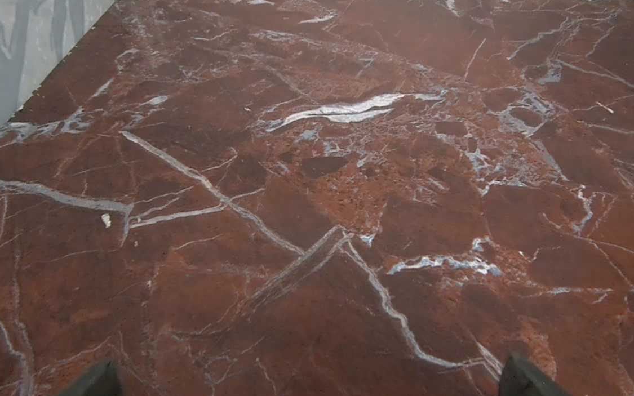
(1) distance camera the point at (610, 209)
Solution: ~21.6cm
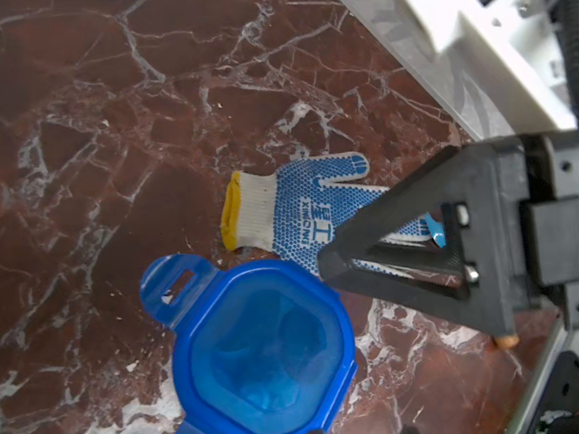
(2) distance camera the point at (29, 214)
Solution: ~33.7cm
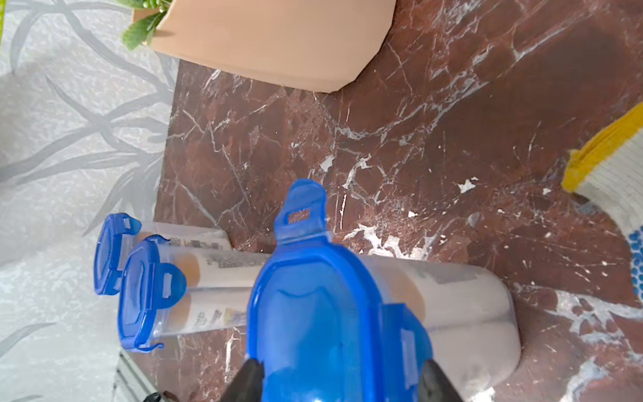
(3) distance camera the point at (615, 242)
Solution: ~18.7cm
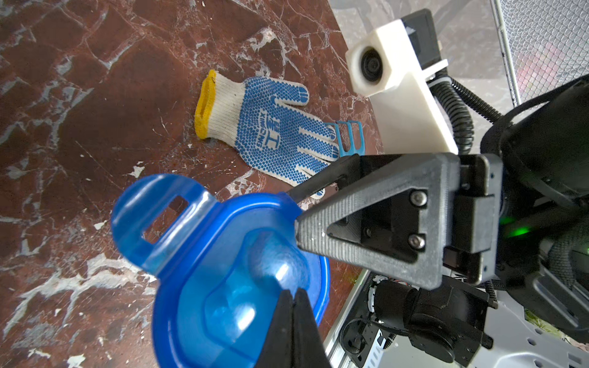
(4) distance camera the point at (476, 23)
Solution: ~33.6cm
